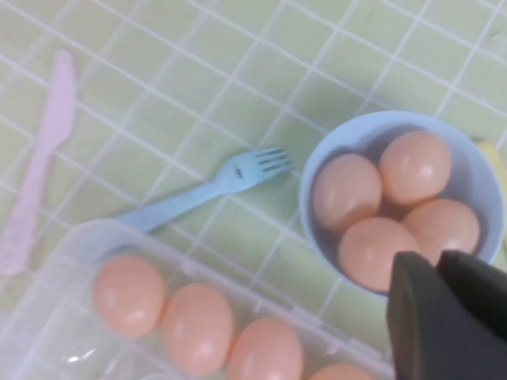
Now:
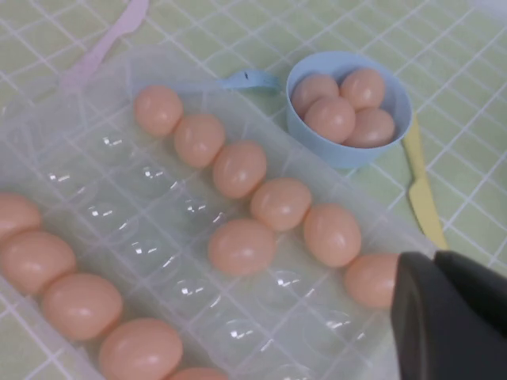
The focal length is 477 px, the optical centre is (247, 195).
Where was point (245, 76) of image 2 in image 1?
[238, 174]
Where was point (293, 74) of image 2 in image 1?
[306, 175]
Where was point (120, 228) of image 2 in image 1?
out of view
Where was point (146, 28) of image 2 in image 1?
[84, 124]
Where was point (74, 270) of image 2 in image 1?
out of view
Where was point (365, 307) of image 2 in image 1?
out of view
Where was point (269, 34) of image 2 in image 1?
[256, 70]
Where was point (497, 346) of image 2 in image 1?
on the gripper
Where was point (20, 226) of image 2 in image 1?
out of view
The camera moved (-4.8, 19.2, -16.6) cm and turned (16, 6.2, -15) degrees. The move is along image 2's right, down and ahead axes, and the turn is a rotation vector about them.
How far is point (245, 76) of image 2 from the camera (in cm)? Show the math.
Match in image 1: (238, 174)
Lens distortion: small
With the camera's turn undone = (238, 174) rotated by (-16, -6.2, 15) degrees = (173, 300)
Shift in y = 300 - 76 = 224 px
Pixels from centre = 300 - 195 = 105 px
Depth = (focal length * move down - pixels from centre * move ahead) / shift = (477 * 19.2 - 105 * (-16.6)) / 224 = (9158.4 - (-1743)) / 224 = 10901.4 / 224 = 48.7 cm
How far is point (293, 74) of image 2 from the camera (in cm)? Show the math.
Match in image 1: (306, 175)
Lens distortion: small
With the camera's turn undone = (306, 175) rotated by (-16, -6.2, 15) degrees = (241, 318)
Shift in y = 318 - 74 = 244 px
Pixels from centre = 318 - 195 = 123 px
Depth = (focal length * move down - pixels from centre * move ahead) / shift = (477 * 19.2 - 123 * (-16.6)) / 244 = (9158.4 - (-2041.8)) / 244 = 11200.2 / 244 = 45.9 cm
